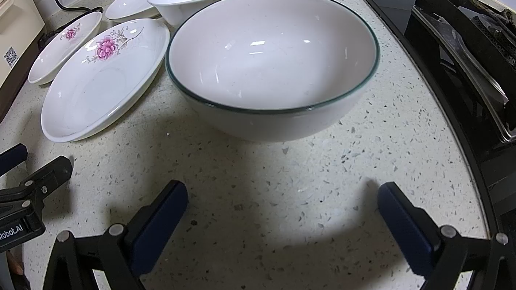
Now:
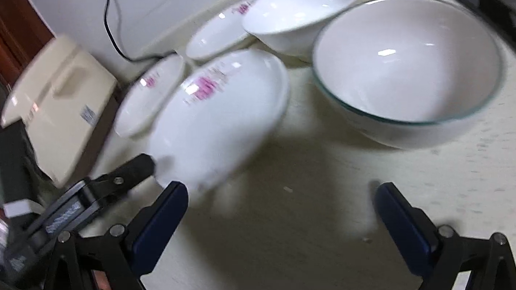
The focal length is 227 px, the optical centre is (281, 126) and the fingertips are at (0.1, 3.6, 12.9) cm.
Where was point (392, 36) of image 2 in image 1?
[272, 28]
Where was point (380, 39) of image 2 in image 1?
[258, 30]
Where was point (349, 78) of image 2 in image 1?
[215, 61]
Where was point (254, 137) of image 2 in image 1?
[125, 102]
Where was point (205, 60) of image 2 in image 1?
[119, 21]
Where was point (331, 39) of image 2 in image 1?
[199, 22]
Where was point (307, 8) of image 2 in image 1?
out of view
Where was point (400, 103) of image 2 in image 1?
[259, 94]
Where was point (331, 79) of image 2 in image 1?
[187, 61]
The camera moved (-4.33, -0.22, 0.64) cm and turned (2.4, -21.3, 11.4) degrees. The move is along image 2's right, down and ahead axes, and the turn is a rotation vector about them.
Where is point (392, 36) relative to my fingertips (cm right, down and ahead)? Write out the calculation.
In image 1: (272, 28)
Lens distortion: too large to triangulate
Estimated depth: about 14.9 cm
Right of the camera: about 8.5 cm
Down from the camera: about -6.9 cm
From the fingertips = (right, down, depth) - fingertips = (8.5, -6.9, 14.9) - (0.1, 3.6, 12.9) = (8.4, -10.5, 2.0) cm
Between the fingers? no
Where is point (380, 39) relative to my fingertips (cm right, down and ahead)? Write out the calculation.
In image 1: (258, 30)
Lens distortion: too large to triangulate
Estimated depth: about 15.1 cm
Right of the camera: about 7.5 cm
Down from the camera: about -6.5 cm
From the fingertips = (right, down, depth) - fingertips = (7.5, -6.5, 15.1) - (0.1, 3.6, 12.9) = (7.4, -10.1, 2.2) cm
Between the fingers? no
